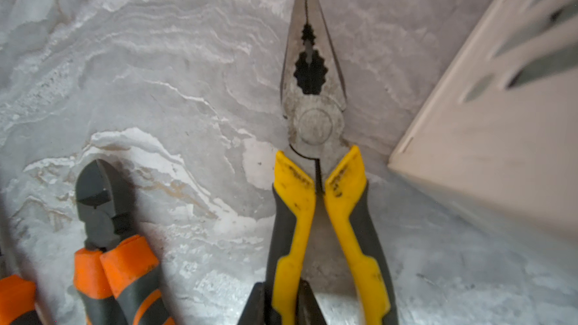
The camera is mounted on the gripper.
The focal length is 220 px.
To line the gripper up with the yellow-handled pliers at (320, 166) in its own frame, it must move 0.052 metres up.
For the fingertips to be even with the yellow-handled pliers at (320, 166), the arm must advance 0.011 metres.
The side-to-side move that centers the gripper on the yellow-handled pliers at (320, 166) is 0.013 metres right.
